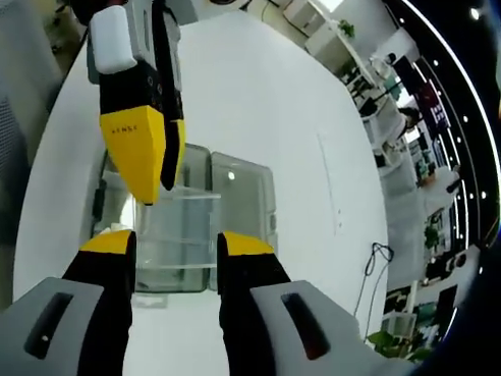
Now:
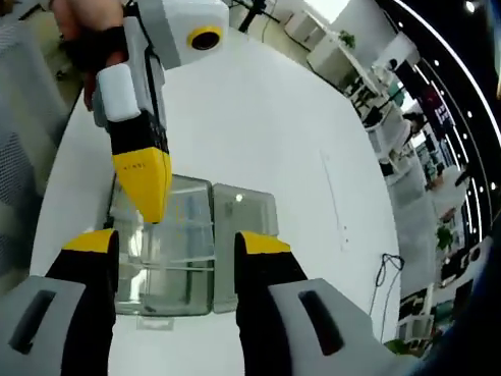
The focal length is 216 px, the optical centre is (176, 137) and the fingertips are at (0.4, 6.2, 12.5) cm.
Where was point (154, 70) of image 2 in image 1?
[167, 25]
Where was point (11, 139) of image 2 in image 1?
[3, 104]
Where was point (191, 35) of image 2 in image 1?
out of view
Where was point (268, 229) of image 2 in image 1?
[265, 203]
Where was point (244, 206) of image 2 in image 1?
[242, 178]
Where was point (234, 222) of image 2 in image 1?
[231, 193]
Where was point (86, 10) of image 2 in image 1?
out of view
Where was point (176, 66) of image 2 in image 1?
[192, 22]
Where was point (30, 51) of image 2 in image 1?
[27, 14]
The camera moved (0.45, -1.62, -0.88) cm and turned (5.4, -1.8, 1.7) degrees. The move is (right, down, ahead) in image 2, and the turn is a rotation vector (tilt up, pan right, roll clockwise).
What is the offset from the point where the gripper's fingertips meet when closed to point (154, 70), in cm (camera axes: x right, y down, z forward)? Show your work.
Same point in image 1: (167, 25)
Lens distortion: too large to triangulate
Depth ≈ 16.7 cm
Right of the camera ≈ -1.8 cm
Down from the camera ≈ -5.4 cm
Offset = (right, down, depth) - fingertips = (-1.8, -5.4, 16.7) - (0.4, 6.2, 12.5) = (-2.2, -11.6, 4.2) cm
Between the fingers? no
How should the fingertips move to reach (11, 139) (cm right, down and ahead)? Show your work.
Same point in image 1: (3, 104)
Lens distortion: too large to triangulate
Depth ≈ 20.5 cm
Right of the camera ≈ -20.0 cm
Down from the camera ≈ 0.2 cm
Offset = (right, down, depth) - fingertips = (-20.0, 0.2, 20.5) - (0.4, 6.2, 12.5) = (-20.4, -6.0, 8.0) cm
Between the fingers? no
